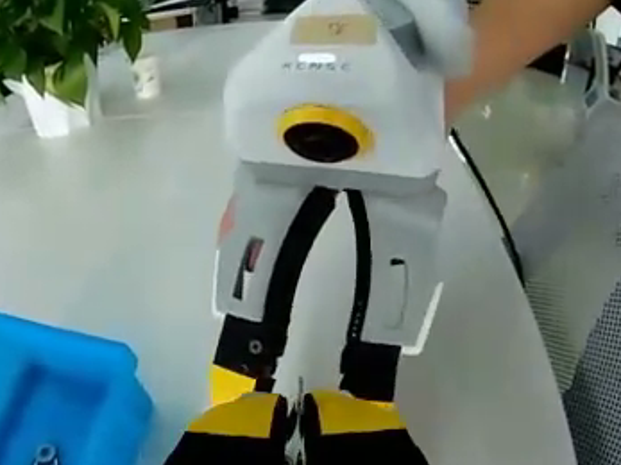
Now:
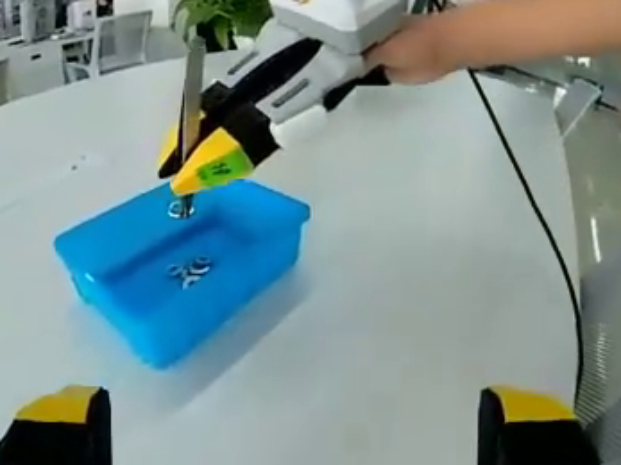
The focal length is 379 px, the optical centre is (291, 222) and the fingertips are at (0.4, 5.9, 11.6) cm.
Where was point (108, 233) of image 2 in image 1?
out of view
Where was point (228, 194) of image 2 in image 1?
[30, 342]
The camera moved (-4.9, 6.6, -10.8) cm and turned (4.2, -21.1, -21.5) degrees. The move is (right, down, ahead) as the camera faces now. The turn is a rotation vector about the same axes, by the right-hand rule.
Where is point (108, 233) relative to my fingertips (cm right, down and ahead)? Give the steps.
Same point in image 1: out of view, so can't triangulate
Estimated depth ≈ 27.5 cm
Right of the camera ≈ -14.6 cm
Down from the camera ≈ 0.8 cm
Offset = (right, down, depth) − fingertips = (-14.6, 0.8, 27.5) − (0.4, 5.9, 11.6) = (-15.0, -5.1, 15.9) cm
Between the fingers? no
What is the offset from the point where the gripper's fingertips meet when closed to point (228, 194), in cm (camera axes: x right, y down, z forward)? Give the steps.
Same point in image 1: (30, 342)
Lens distortion: large, but it has little effect on this depth
With the camera's turn undone = (30, 342) rotated by (-4.2, 21.1, 21.5) degrees = (171, 284)
Parallax in y = 284 − 194 = 90 px
Pixels from centre = 284 − 222 = 62 px
Depth = (focal length × move down − pixels from centre × move ahead) ÷ parallax = (379 × 6.6 − 62 × (-10.8)) ÷ 90 = (2501.4 − (-669.6)) ÷ 90 = 3171 ÷ 90 = 35.2 cm
Right of the camera ≈ -6.0 cm
Down from the camera ≈ -2.7 cm
Offset = (right, down, depth) − fingertips = (-6.0, -2.7, 35.2) − (0.4, 5.9, 11.6) = (-6.4, -8.6, 23.6) cm
Between the fingers? no
